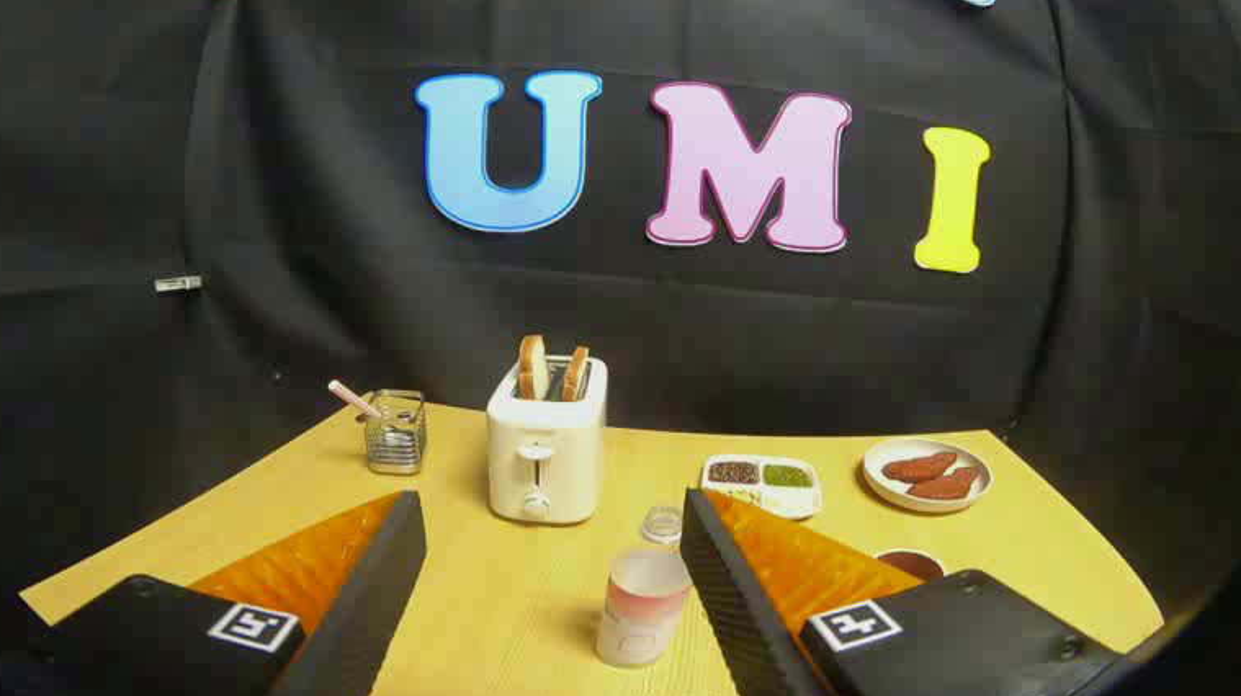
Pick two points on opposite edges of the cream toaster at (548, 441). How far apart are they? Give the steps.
True size ≈ 11.7 cm
Opposite edges: (488, 441), (602, 441)
Size in pixels = 602 - 488 = 114 px
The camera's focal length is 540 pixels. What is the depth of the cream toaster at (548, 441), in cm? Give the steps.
Depth = focal length · true size / size in pixels = 540 · 11.7 / 114 = 55.4 cm
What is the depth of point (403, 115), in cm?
85.9
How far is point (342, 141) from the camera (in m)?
0.858
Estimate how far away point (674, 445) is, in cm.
74.0
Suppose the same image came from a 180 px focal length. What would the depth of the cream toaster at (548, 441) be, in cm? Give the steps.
Depth = focal length · true size / size in pixels = 180 · 11.7 / 114 = 18.5 cm
